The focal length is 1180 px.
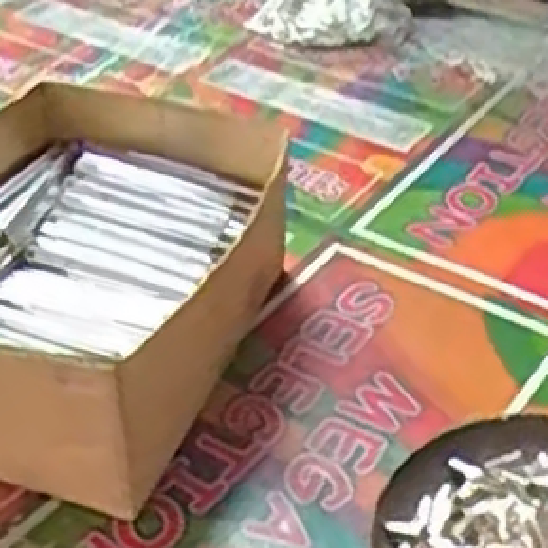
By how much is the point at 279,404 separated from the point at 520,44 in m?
0.30

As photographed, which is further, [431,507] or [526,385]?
[526,385]

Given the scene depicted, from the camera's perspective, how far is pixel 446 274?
49.4cm

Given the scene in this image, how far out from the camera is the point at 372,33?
0.64m

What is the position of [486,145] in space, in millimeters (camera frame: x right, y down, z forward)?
(101, -62, 573)

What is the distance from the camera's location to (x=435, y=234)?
1.707ft

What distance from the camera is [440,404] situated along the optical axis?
1.433ft

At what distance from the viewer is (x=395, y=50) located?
644 millimetres

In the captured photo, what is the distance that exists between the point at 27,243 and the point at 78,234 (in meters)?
0.02

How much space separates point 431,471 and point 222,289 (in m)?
0.09

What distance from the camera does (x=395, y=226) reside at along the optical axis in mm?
524

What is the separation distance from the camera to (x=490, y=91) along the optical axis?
2.002ft

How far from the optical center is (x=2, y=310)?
425 mm

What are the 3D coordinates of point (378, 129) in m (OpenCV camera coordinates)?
(0.051, -0.070, 0.580)

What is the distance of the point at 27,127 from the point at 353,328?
0.506 feet

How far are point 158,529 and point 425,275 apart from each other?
16.8cm

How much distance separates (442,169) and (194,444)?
0.20 m

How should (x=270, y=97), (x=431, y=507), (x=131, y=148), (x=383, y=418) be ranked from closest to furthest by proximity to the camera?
(x=431, y=507) → (x=383, y=418) → (x=131, y=148) → (x=270, y=97)

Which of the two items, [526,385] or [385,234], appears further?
[385,234]

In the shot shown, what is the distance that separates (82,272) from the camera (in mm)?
453

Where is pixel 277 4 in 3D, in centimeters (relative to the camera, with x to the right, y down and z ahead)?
(0.2, -15.1, 66.1)

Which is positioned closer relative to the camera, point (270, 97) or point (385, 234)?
point (385, 234)

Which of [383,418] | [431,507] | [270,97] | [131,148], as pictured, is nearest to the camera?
[431,507]
